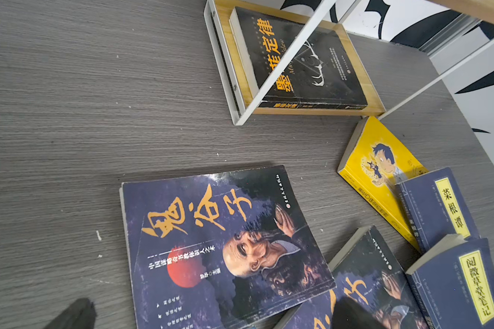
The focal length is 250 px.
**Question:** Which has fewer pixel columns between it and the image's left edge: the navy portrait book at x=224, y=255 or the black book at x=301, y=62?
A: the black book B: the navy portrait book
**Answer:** B

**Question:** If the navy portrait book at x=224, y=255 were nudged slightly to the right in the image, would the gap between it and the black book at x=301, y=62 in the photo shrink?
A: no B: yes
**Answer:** B

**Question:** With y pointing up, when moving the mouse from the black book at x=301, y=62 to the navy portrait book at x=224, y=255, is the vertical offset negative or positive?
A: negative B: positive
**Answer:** A

